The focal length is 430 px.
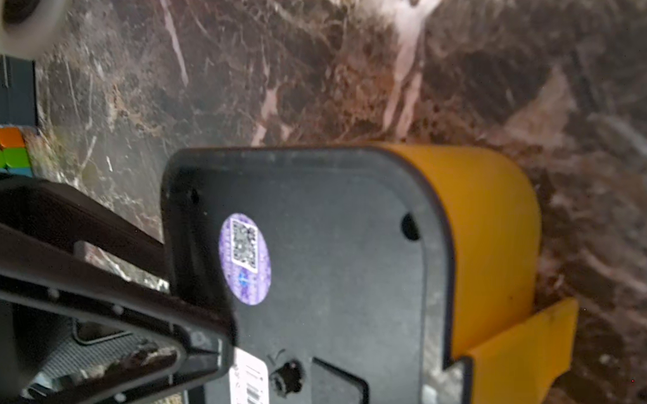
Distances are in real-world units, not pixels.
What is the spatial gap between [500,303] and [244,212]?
0.06 m

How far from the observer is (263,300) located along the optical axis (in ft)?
0.36

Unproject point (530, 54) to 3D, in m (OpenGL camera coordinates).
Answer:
(0.044, 0.028, -0.094)

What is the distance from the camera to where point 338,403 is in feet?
0.30

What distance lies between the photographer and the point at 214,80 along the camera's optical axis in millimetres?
178

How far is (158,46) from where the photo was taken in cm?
20.8

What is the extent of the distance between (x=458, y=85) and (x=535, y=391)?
0.07 meters

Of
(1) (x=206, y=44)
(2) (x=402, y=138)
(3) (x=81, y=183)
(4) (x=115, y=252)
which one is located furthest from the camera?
(3) (x=81, y=183)

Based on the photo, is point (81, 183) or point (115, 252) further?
point (81, 183)

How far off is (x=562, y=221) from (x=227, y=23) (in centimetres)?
13.3

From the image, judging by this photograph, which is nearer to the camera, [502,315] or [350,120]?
[502,315]

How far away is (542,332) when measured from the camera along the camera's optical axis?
8.0cm

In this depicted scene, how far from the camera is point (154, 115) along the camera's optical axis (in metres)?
0.22

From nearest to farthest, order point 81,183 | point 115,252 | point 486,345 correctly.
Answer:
1. point 486,345
2. point 115,252
3. point 81,183

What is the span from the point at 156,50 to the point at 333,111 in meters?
0.12

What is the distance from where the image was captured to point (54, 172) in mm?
360

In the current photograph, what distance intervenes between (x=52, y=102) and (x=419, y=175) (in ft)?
1.15

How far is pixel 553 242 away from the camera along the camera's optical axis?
0.09 metres

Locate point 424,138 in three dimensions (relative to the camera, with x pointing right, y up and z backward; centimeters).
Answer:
(2.6, 1.4, -11.3)

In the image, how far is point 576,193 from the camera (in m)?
0.09

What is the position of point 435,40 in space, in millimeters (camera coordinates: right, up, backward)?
(27, 36, -109)

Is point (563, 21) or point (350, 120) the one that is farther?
point (350, 120)
